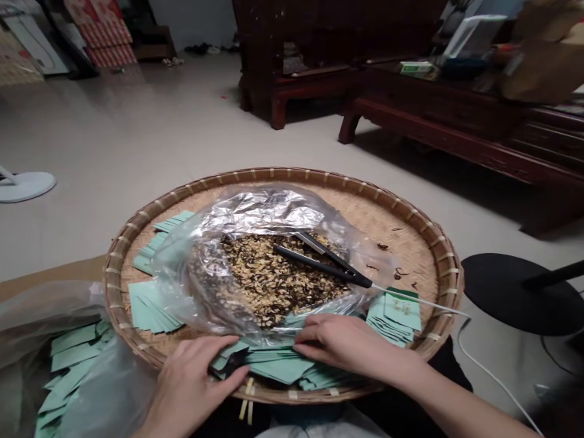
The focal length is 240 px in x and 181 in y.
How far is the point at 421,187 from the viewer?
1.670 m

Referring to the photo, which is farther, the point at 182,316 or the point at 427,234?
the point at 427,234

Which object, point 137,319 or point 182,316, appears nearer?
point 182,316

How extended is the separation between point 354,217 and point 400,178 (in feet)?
4.099

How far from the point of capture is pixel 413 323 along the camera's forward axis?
1.233 ft

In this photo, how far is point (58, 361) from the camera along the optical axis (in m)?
0.513

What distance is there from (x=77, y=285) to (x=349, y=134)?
185.8cm

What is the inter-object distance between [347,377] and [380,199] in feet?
1.685

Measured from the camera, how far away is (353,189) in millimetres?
697

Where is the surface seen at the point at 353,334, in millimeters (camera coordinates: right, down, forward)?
(70, 174, 267)

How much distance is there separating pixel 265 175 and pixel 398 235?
1.376 feet

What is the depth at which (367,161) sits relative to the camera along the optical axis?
188.0 cm

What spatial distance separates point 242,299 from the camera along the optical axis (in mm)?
340

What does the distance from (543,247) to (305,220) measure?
1475mm

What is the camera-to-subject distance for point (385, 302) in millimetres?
419

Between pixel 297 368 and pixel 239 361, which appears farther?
pixel 239 361

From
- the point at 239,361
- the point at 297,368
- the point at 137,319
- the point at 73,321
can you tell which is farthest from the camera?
the point at 73,321

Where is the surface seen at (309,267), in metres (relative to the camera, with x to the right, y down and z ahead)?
(0.027, 0.108, 0.397)

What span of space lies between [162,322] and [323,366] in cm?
27.6

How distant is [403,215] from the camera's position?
610 mm

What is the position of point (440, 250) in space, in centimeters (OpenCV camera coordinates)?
(29.4, 8.6, 52.0)

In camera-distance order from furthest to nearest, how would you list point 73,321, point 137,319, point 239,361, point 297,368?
point 73,321
point 137,319
point 239,361
point 297,368

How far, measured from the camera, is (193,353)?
0.252m
